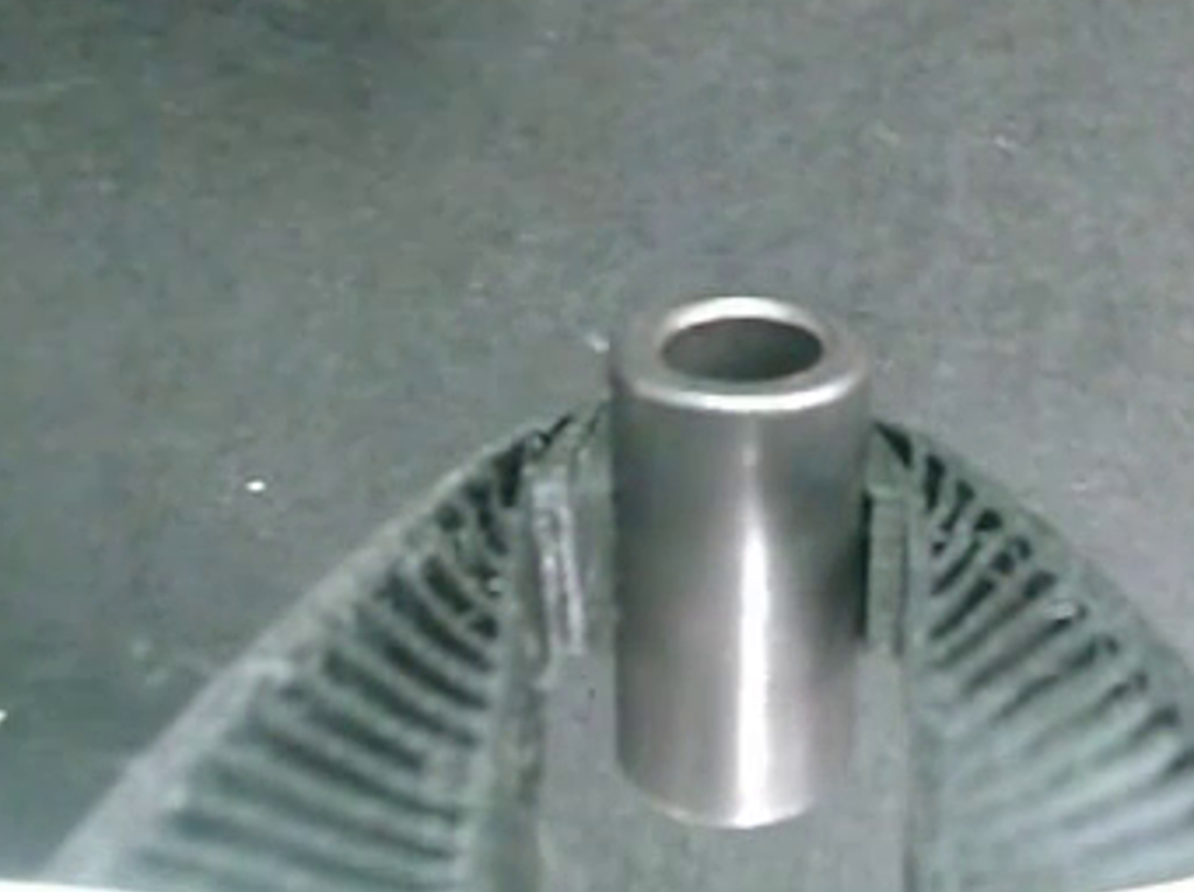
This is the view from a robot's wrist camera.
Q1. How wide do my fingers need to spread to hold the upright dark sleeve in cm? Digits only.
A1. 2.0

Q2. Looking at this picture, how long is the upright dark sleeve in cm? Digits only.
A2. 4.3

